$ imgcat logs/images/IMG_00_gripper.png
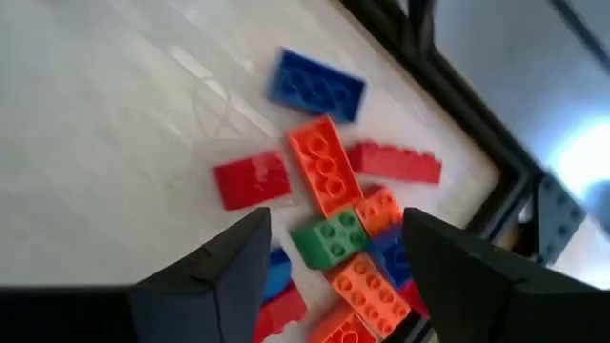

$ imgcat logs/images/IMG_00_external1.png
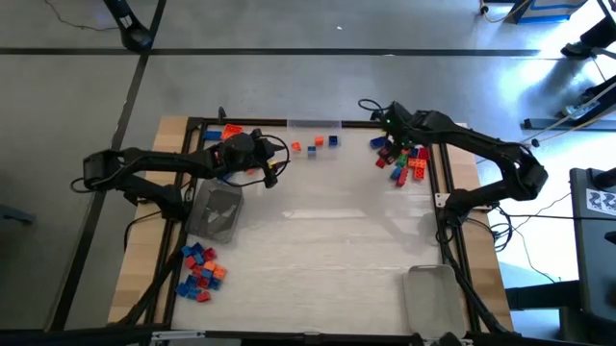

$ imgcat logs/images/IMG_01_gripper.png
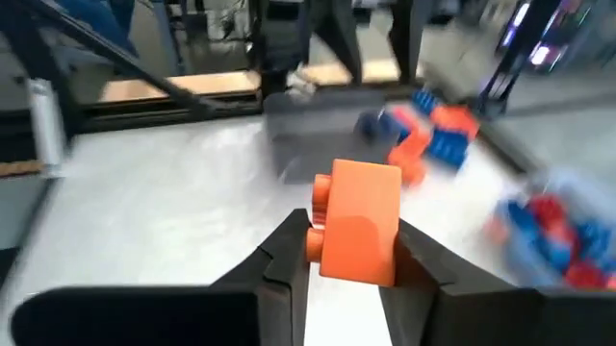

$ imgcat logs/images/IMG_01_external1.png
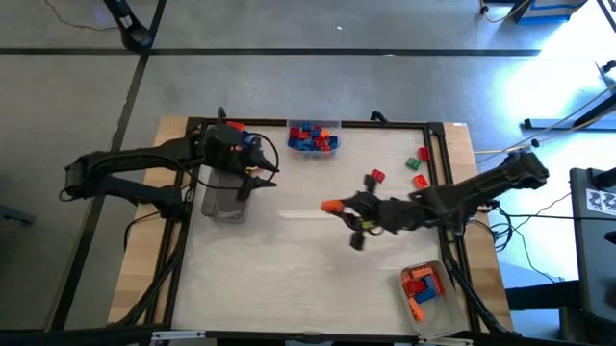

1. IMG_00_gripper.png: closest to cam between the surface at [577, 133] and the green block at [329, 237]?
the green block at [329, 237]
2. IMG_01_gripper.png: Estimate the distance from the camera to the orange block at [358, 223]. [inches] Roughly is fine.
3 in
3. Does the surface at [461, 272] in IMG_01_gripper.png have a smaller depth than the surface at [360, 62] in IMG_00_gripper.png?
yep
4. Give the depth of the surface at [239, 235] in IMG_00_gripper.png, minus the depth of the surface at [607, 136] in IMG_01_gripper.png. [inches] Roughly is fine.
-75 in
